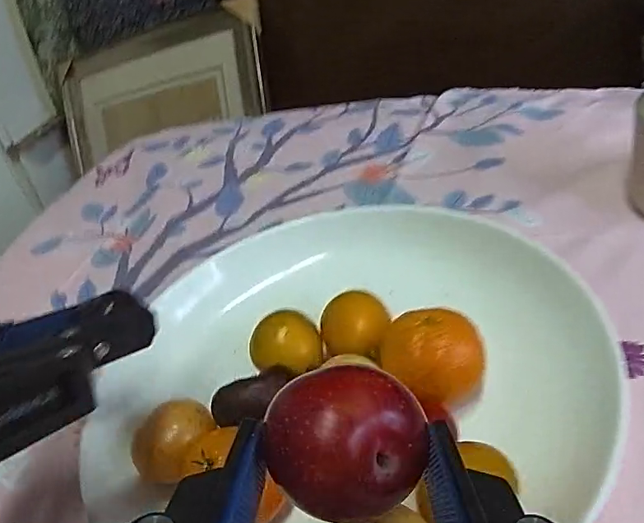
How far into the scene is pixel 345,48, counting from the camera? 103.7 cm
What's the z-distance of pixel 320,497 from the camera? 10.6 cm
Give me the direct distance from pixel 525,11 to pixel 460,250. 84.4 cm
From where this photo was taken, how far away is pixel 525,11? 87.5 cm
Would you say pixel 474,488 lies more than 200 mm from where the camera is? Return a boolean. false
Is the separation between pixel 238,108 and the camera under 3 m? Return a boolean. true
